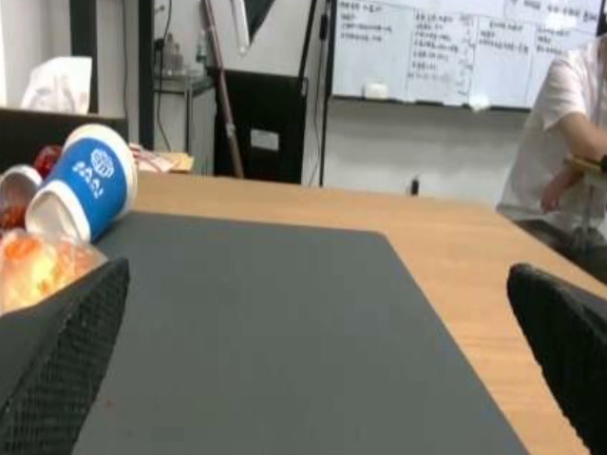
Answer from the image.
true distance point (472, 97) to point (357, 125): 0.7 metres.
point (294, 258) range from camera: 0.5 metres.
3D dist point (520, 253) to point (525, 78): 2.3 metres.
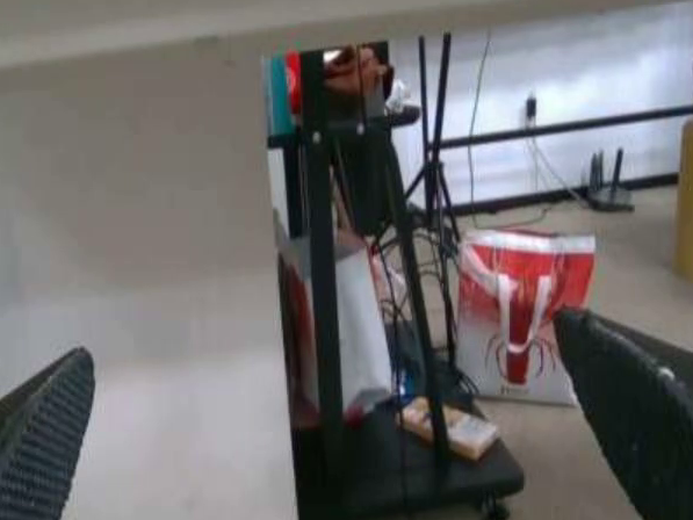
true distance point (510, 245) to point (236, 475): 0.8 metres.
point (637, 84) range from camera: 3.1 metres.
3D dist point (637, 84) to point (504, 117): 0.7 metres.
